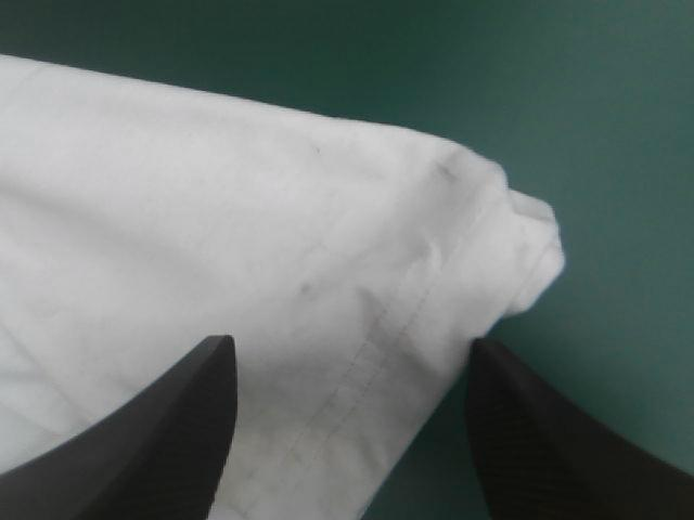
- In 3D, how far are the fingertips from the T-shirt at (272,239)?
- ~4.5cm
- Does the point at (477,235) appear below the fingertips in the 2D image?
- no
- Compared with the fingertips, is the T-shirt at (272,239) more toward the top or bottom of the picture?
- top
